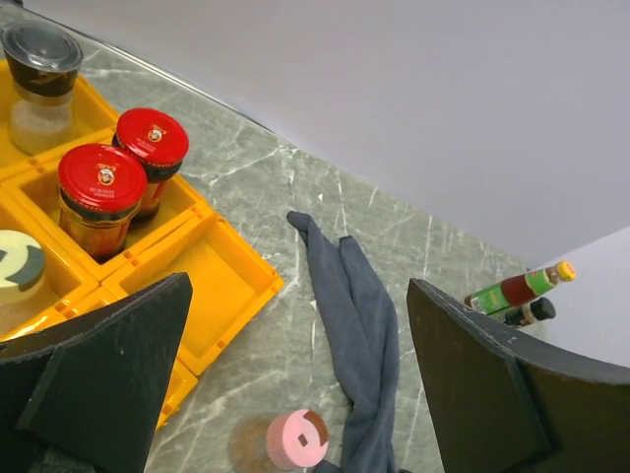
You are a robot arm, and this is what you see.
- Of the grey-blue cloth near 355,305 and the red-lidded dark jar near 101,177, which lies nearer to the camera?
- The red-lidded dark jar.
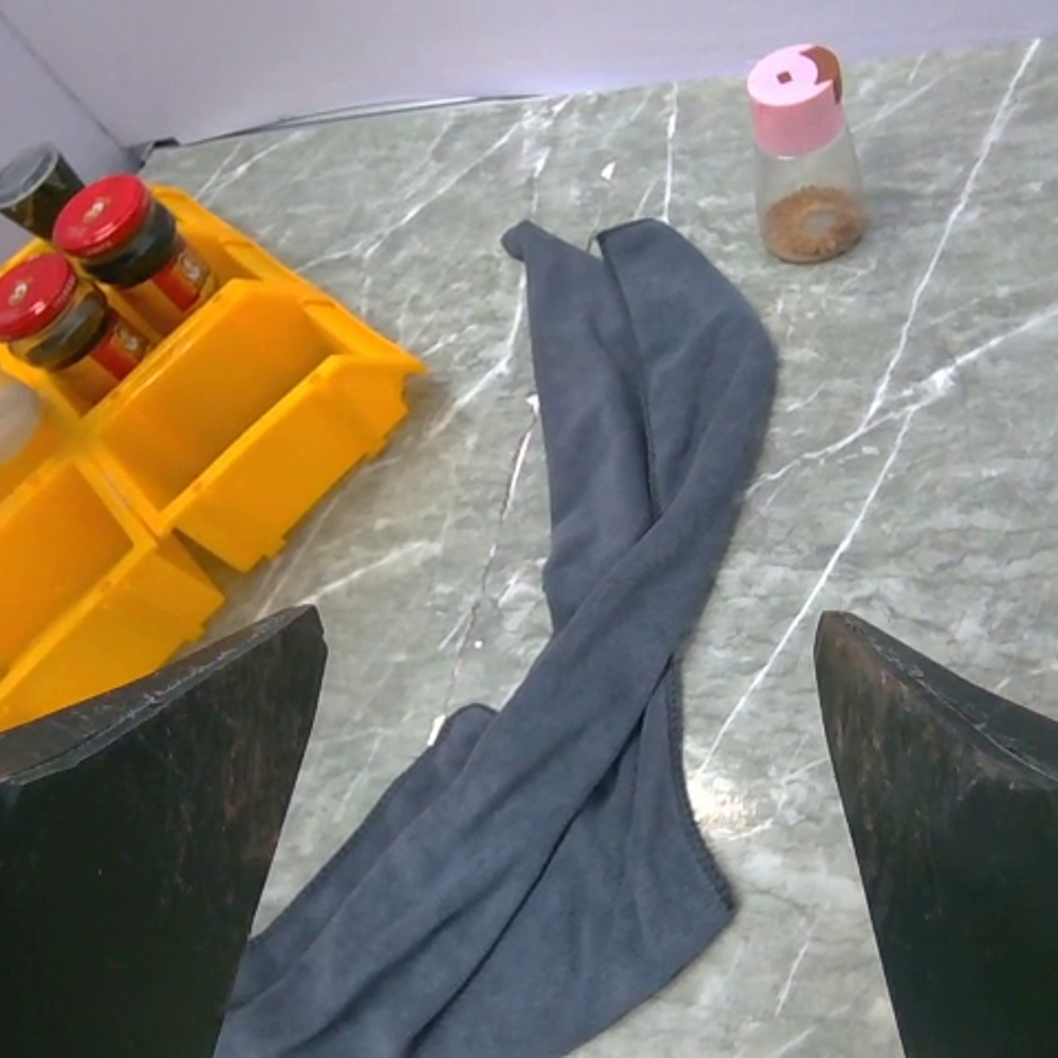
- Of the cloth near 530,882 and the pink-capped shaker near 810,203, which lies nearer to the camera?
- The cloth.
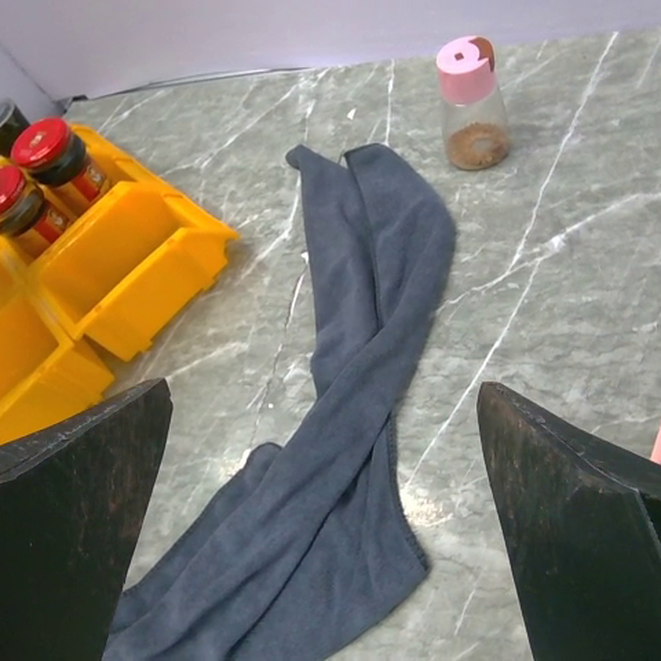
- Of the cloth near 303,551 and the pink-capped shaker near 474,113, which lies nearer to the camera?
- The cloth.
